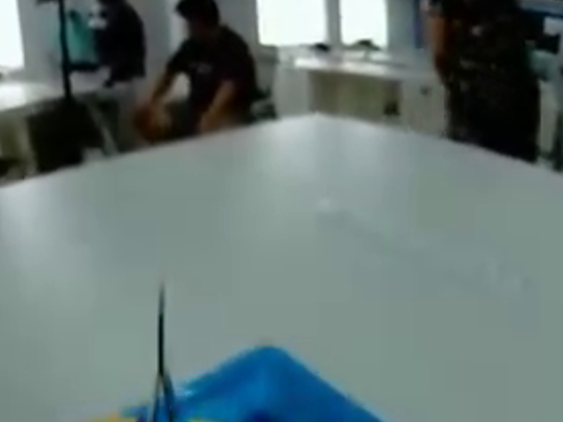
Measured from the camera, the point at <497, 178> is 0.758 m away.
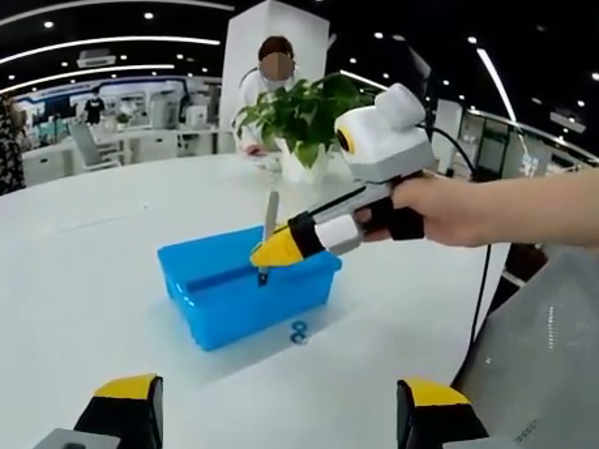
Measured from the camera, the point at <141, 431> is 0.055 m away.
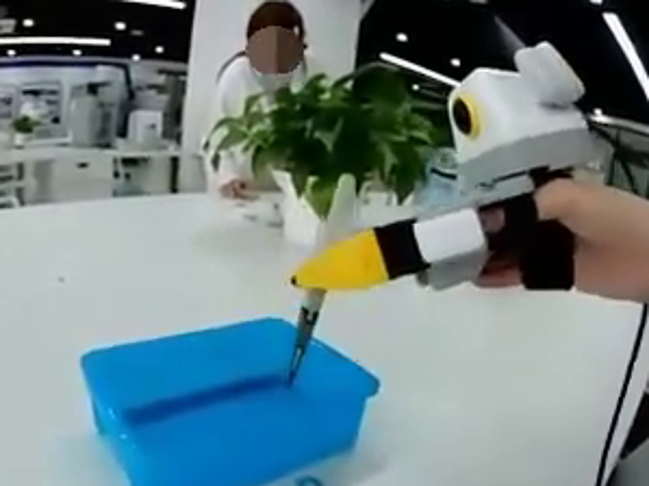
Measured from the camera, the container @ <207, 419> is 0.302 m away.
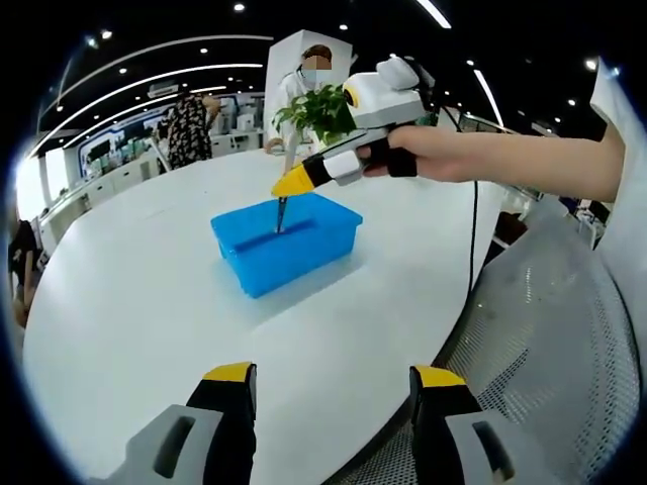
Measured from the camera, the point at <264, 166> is 0.680 m away.
